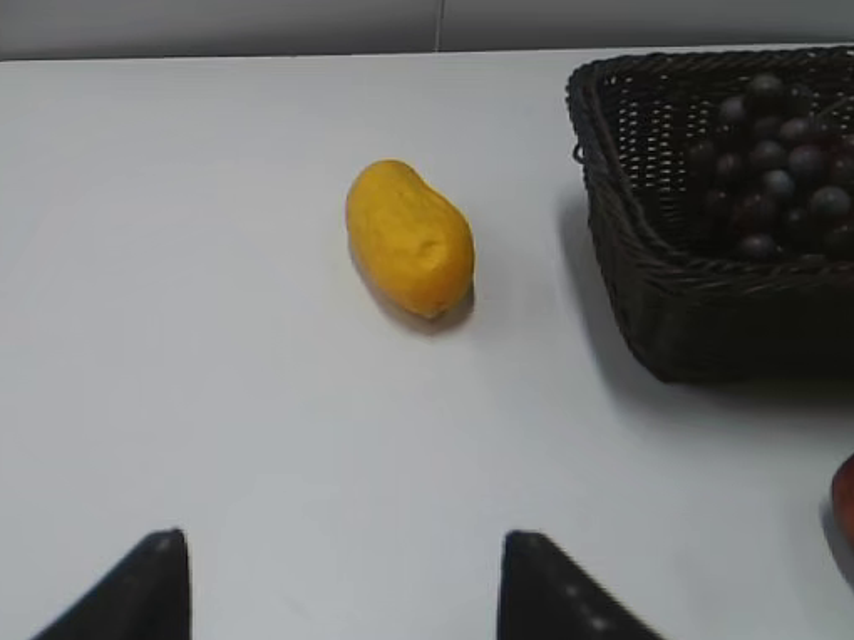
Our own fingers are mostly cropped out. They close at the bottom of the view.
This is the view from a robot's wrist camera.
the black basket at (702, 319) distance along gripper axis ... 0.252 meters
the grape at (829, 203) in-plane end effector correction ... Right 0.235 meters and up 0.007 meters
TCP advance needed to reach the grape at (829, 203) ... 0.298 meters
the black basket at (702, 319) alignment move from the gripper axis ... Right 0.162 meters and down 0.035 meters
